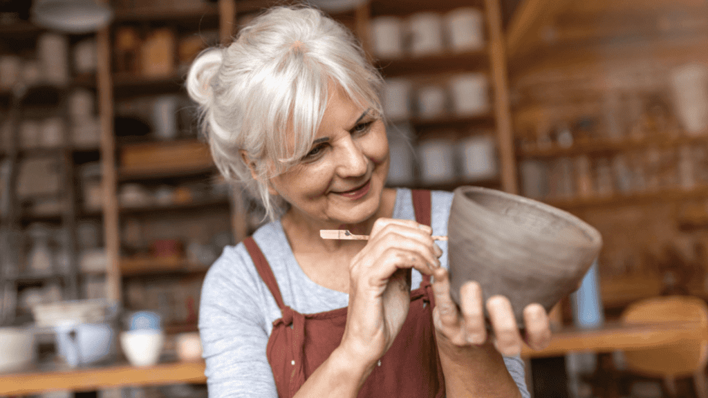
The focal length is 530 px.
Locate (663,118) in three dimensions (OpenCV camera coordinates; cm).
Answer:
(212, -55, 366)

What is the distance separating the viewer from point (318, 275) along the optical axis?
107 cm

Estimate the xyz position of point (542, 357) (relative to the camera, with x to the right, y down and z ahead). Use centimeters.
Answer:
(54, 45, 152)

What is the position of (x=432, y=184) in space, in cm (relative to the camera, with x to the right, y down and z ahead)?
(49, -9, 330)

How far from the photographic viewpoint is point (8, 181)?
298cm

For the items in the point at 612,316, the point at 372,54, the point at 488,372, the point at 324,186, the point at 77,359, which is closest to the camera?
the point at 488,372

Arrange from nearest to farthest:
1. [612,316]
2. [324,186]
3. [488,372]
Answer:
[488,372] → [324,186] → [612,316]

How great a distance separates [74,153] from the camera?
11.5 feet

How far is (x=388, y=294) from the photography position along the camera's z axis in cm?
72

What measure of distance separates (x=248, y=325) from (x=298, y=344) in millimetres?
109

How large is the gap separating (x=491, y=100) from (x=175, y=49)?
6.93 ft

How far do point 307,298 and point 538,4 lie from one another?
2.71 meters

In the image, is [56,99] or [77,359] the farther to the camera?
[56,99]

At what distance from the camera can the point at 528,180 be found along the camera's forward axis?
343 cm

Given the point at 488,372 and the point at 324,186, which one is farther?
the point at 324,186

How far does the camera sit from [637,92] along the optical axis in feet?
13.0

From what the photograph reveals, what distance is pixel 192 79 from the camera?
3.75ft

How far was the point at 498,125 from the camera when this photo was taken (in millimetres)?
3311

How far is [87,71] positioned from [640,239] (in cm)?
404

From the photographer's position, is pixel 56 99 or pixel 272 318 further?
pixel 56 99

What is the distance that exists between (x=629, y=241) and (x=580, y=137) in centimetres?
94

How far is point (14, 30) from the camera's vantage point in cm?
352

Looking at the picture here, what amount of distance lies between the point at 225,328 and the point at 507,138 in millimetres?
2662
